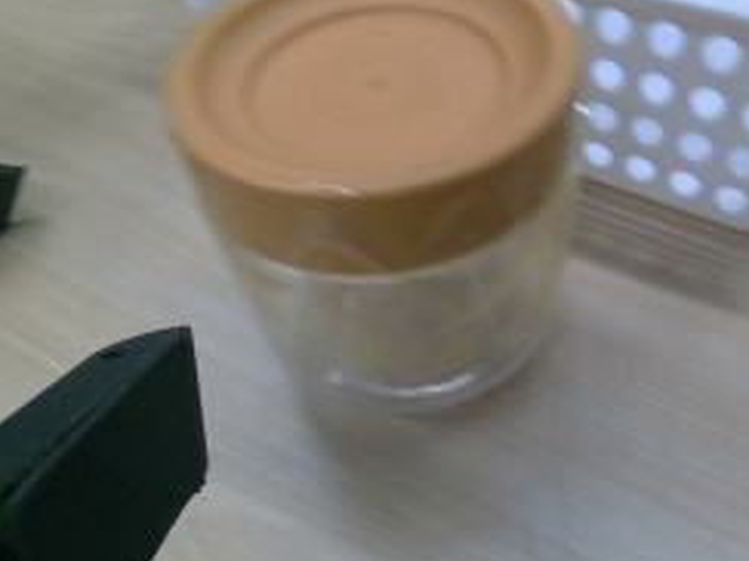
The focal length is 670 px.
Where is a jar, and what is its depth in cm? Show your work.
Location: (374, 84)
Opposite edges: (226, 245), (572, 107)
Size in the image = sqrt((572 - 226)^2 + (245 - 107)^2) = 373 px
Real size ≈ 6.8 cm
Distance = focal length * real size / size in the image = 670 * 6.8 / 373 = 12.2 cm
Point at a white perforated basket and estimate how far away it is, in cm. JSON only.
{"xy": [738, 26], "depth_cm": 15.4}
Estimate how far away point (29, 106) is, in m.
0.276
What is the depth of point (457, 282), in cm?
12.7
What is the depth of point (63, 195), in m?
0.239
